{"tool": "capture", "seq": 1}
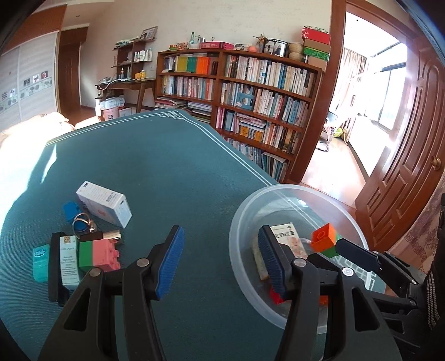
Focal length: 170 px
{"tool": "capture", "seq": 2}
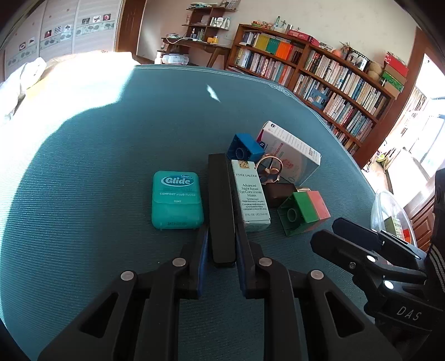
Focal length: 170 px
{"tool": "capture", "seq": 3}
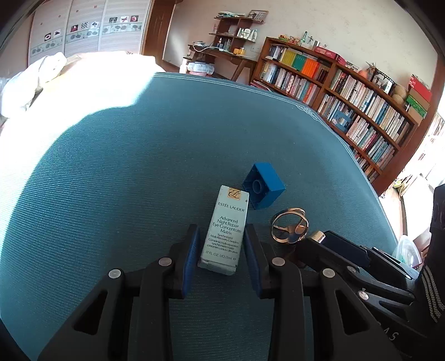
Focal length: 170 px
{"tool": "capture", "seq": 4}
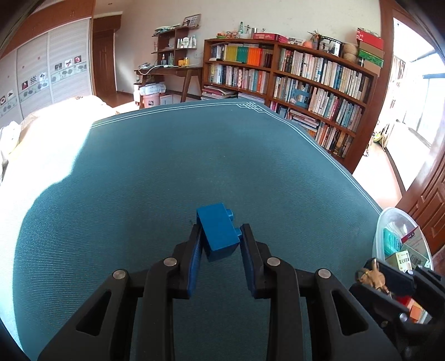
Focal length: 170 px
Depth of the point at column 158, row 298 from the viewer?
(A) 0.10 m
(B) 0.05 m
B
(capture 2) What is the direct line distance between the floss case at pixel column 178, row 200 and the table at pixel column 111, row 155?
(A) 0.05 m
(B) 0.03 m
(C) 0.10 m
C
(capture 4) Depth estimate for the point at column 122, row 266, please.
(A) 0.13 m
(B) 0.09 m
A
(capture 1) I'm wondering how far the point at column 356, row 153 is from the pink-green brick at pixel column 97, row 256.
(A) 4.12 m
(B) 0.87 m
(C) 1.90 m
A
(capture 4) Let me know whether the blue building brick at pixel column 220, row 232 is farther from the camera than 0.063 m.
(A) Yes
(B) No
A
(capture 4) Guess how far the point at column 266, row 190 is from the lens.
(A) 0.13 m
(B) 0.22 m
B
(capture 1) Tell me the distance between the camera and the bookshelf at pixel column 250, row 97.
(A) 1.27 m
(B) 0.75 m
A
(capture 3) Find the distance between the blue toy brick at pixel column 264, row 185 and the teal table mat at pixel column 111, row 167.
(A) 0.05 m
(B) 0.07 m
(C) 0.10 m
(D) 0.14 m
D
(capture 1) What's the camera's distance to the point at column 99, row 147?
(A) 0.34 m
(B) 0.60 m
A
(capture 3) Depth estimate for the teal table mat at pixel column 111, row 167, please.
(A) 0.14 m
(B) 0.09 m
A
